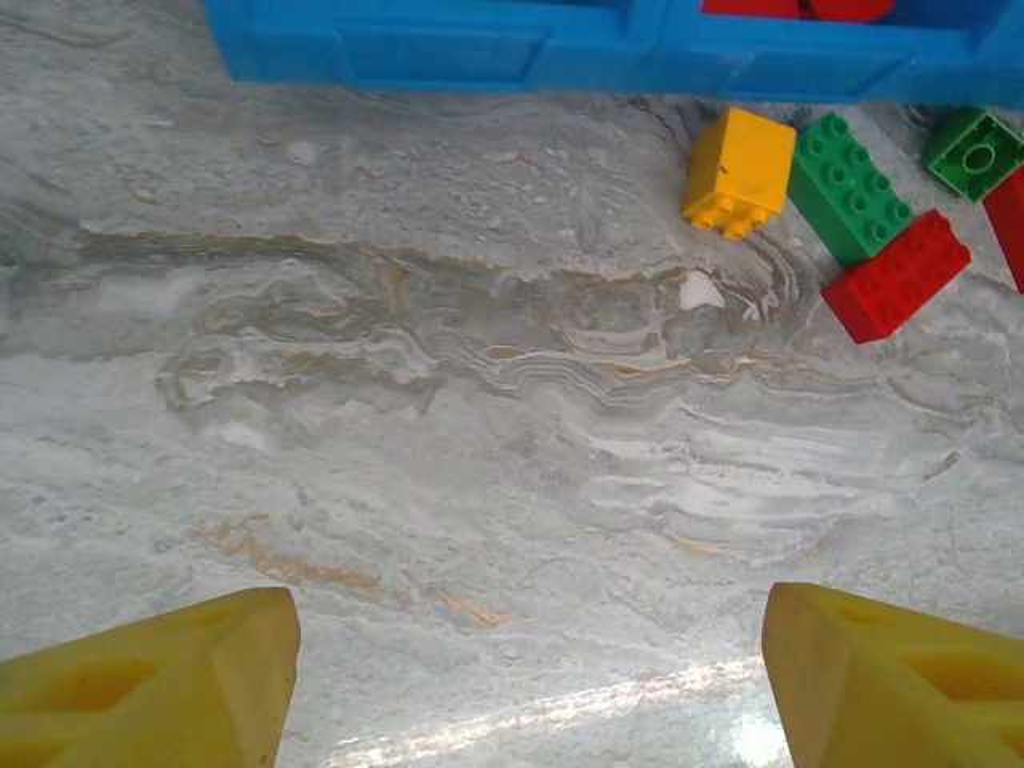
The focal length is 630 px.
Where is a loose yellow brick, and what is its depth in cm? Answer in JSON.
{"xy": [740, 170], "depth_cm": 25.8}
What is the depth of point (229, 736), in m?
0.074
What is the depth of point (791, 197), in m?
0.297
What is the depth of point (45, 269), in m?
0.230
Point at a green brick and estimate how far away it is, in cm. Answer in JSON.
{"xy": [848, 184], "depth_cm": 28.3}
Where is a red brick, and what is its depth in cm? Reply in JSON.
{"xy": [896, 276], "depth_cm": 28.3}
